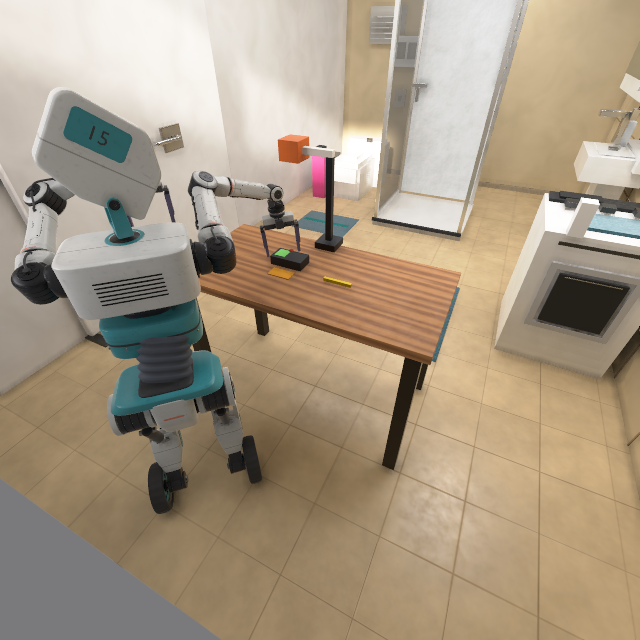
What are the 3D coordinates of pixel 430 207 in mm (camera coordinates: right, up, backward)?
(1266, 1289, -4054)

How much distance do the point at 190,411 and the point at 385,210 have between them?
3444 mm

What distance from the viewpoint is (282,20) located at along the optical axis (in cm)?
332.4

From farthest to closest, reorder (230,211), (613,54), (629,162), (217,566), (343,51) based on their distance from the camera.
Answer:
1. (343,51)
2. (613,54)
3. (230,211)
4. (629,162)
5. (217,566)

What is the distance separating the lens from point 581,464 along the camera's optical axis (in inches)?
67.62

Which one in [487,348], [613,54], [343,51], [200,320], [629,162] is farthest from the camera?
[343,51]

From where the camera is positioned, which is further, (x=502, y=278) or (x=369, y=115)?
(x=369, y=115)

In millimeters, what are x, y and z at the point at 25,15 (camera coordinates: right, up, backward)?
(-1361, 1407, -1635)

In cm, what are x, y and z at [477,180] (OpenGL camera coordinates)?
(175.9, 155.8, -395.1)

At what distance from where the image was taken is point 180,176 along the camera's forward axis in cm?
268.8

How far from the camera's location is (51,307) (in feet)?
7.090

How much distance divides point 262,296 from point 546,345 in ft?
5.853

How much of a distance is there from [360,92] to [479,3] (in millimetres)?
1867

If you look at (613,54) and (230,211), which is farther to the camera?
(613,54)

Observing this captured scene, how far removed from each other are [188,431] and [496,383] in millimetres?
1775

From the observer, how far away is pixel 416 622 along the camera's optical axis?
1.260 meters

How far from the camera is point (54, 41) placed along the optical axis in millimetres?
1760

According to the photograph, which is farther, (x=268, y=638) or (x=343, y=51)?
(x=343, y=51)

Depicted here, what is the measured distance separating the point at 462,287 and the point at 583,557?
6.309 feet

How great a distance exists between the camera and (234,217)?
133.88 inches

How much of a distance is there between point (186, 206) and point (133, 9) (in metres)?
1.182

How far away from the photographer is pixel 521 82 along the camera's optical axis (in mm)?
4003

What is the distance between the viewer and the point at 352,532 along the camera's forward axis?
1486 mm
